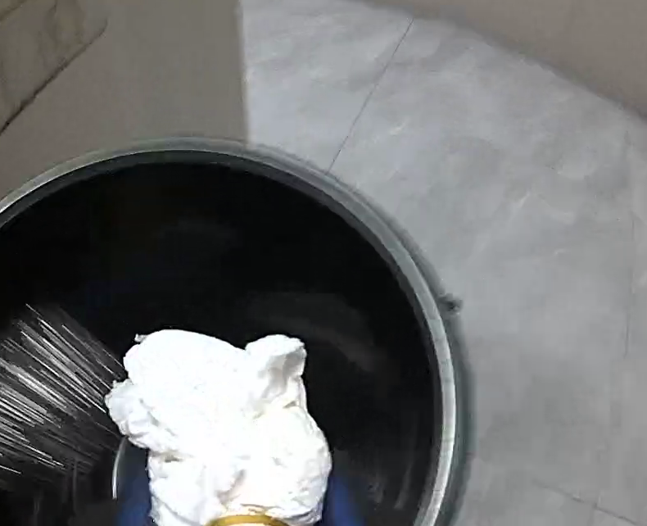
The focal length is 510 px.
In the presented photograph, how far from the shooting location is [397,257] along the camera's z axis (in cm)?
20.6

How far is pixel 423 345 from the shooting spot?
192mm

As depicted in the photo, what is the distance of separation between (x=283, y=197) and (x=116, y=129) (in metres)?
0.285

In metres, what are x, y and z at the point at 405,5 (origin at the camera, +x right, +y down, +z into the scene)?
(0.309, -0.878, 1.545)

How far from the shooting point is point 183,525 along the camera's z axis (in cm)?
8.6

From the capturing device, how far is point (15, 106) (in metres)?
0.300

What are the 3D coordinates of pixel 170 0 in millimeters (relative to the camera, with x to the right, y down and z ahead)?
(-136, -264, 432)

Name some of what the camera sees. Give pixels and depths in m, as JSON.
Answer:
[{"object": "crumpled white paper wad", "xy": [231, 466], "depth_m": 0.093}, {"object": "bin", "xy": [444, 343], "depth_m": 0.189}]

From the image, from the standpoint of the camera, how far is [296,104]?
1.256m

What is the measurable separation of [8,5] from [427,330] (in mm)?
320

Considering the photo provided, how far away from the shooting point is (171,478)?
0.091 meters

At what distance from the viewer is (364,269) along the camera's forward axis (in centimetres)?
22.1

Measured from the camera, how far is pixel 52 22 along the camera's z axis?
300 mm

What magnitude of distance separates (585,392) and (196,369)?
100.6cm

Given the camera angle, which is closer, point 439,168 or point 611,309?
point 611,309

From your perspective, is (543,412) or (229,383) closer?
(229,383)

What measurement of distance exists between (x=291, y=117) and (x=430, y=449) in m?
1.143

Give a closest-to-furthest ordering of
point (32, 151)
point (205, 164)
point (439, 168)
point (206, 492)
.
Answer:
point (206, 492)
point (205, 164)
point (32, 151)
point (439, 168)
